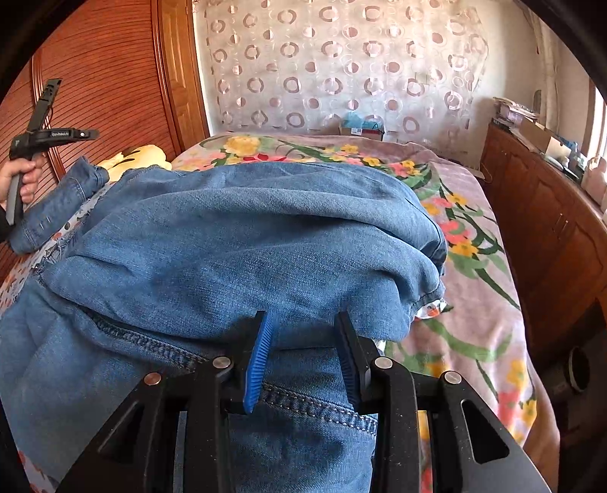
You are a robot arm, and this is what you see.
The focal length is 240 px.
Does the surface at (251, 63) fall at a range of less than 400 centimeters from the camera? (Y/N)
Y.
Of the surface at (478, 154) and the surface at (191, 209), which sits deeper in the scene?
Of the surface at (478, 154) and the surface at (191, 209), the one sitting further away is the surface at (478, 154).
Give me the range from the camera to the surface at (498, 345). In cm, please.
The distance from the camera to the surface at (498, 345) is 35.8 centimeters.
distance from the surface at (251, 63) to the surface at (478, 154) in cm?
The surface at (251, 63) and the surface at (478, 154) are 206.8 centimeters apart.
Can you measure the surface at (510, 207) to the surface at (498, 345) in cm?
The distance of the surface at (510, 207) from the surface at (498, 345) is about 123.4 centimeters.
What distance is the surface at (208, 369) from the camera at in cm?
Measured from the camera, the surface at (208, 369) is 7.0 centimeters away.
